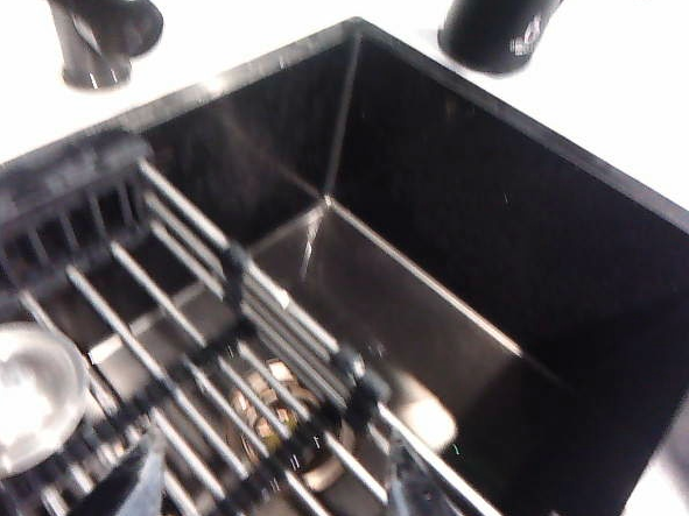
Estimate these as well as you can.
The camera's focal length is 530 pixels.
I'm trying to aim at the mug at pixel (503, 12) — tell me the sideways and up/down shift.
145 mm to the right, 34 mm up

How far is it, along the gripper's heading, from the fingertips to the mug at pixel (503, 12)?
390 mm

